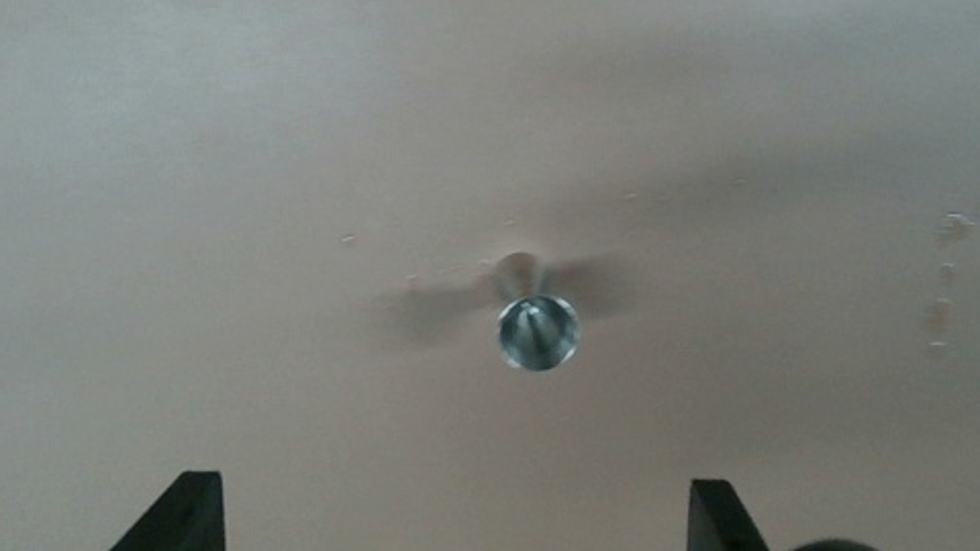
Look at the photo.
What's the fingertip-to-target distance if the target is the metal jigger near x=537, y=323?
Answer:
Approx. 30.9 centimetres.
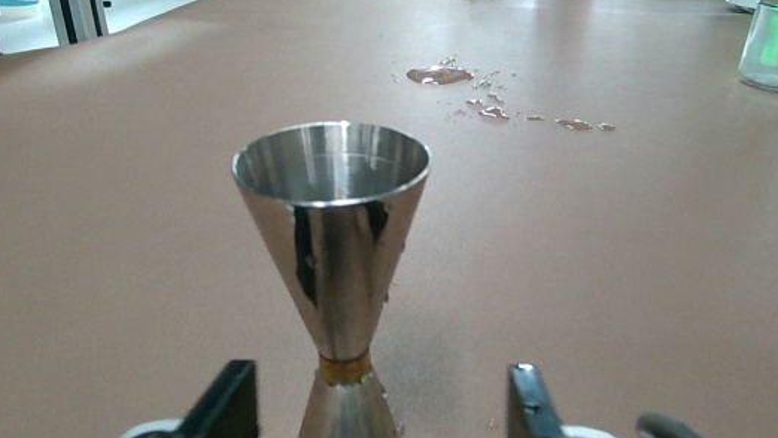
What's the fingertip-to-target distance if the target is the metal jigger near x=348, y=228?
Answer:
Approx. 6.7 centimetres.
